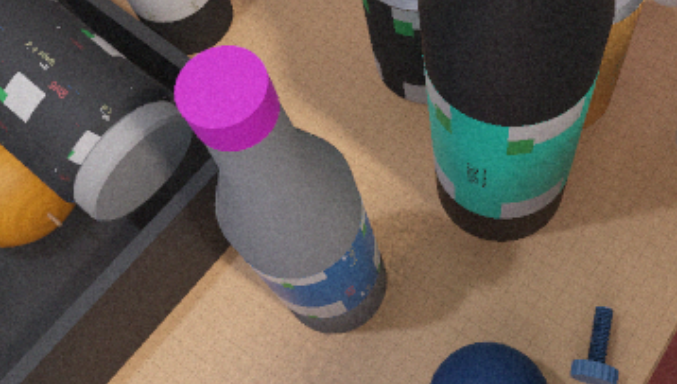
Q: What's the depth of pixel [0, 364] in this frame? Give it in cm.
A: From the lens, pixel [0, 364] is about 46.8 cm away.
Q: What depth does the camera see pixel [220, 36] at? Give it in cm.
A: Relative to the camera, pixel [220, 36] sits at a depth of 53.1 cm.
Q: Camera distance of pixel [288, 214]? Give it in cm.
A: In camera coordinates, pixel [288, 214] has a depth of 29.8 cm.
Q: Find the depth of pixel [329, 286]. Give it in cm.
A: Pixel [329, 286] appears at a camera distance of 36.1 cm.
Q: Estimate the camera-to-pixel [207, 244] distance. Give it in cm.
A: In this image, the depth of pixel [207, 244] is roughly 45.1 cm.
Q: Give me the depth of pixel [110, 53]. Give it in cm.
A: The range from the camera to pixel [110, 53] is 40.1 cm.
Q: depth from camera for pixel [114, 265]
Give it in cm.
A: The estimated depth of pixel [114, 265] from the camera is 40.0 cm.
